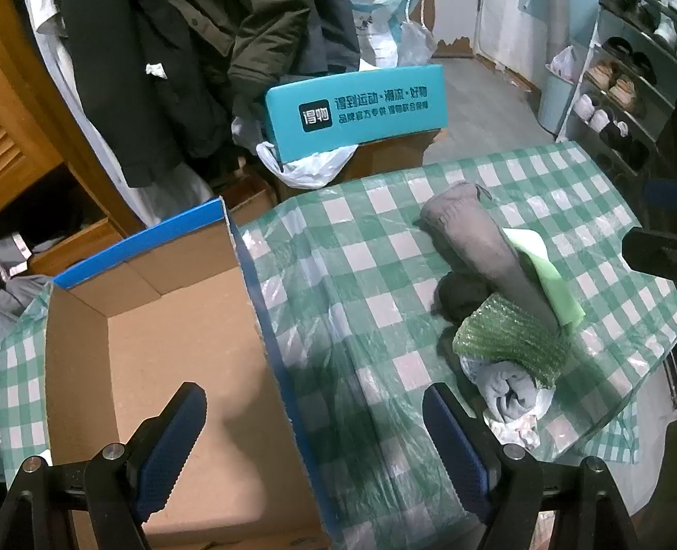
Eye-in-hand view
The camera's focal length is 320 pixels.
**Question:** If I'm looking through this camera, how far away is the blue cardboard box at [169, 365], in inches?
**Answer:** approximately 12.3 in

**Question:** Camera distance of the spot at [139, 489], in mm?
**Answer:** approximately 52 mm

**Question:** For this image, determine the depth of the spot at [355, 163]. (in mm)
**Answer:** approximately 589 mm

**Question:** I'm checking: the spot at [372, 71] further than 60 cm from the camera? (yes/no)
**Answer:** no

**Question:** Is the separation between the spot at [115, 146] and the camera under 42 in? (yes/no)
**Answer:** yes

